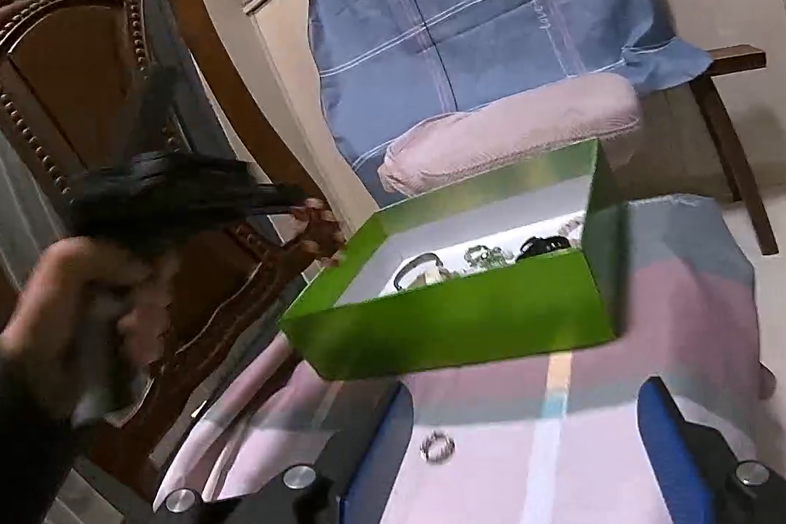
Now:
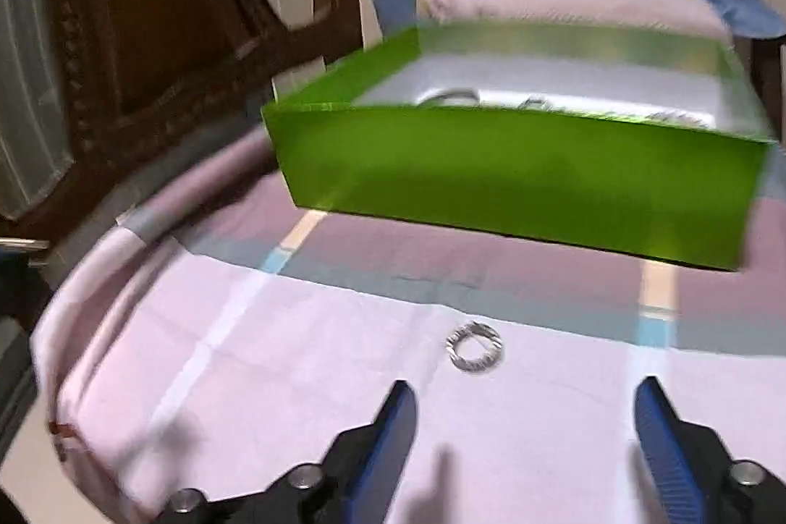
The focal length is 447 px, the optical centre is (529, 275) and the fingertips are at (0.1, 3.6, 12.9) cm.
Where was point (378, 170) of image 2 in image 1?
[370, 343]
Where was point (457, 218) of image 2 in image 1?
[428, 362]
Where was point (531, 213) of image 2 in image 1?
[474, 345]
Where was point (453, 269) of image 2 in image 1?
[426, 399]
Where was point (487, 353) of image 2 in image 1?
[443, 449]
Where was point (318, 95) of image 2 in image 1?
[314, 299]
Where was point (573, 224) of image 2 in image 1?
[503, 344]
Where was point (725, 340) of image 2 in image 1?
[602, 398]
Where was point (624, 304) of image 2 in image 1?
[535, 391]
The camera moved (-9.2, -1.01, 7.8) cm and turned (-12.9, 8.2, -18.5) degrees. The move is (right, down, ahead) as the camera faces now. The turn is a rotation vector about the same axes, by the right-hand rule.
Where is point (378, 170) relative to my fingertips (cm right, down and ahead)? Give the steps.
Match in image 1: (370, 343)
Lens distortion: too large to triangulate
Estimated depth ≈ 22.6 cm
Right of the camera ≈ -8.1 cm
Down from the camera ≈ -5.6 cm
Offset = (right, down, depth) − fingertips = (-8.1, -5.6, 22.6) − (0.1, 3.6, 12.9) = (-8.2, -9.2, 9.7) cm
Would closing now pinch that exact spot? no
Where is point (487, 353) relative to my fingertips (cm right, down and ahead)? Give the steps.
Match in image 1: (443, 449)
Lens distortion: too large to triangulate
Estimated depth ≈ 18.0 cm
Right of the camera = (x − centre x) × depth ÷ focal length = (487 − 529) × 18.0 ÷ 447 = -1.7 cm
Down from the camera = (y − centre y) × depth ÷ focal length = (353 − 275) × 18.0 ÷ 447 = 3.1 cm
Offset = (right, down, depth) − fingertips = (-1.7, 3.1, 18.0) − (0.1, 3.6, 12.9) = (-1.8, -0.5, 5.1) cm
Would closing now pinch that exact spot? no
